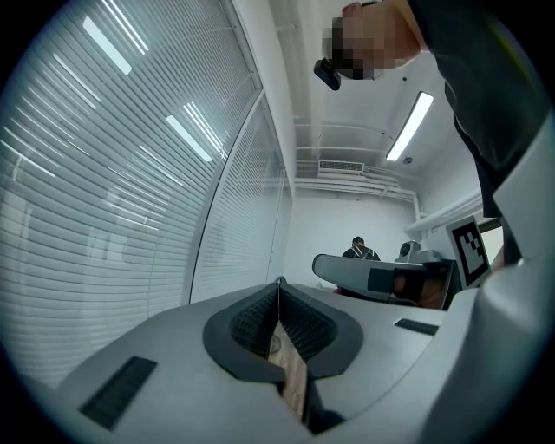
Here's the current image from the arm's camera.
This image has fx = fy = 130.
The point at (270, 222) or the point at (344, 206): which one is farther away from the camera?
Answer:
The point at (344, 206).
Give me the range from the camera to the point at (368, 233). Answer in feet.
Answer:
7.6 feet.
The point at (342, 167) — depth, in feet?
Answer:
6.9 feet.
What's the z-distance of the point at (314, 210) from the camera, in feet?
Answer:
8.6 feet.
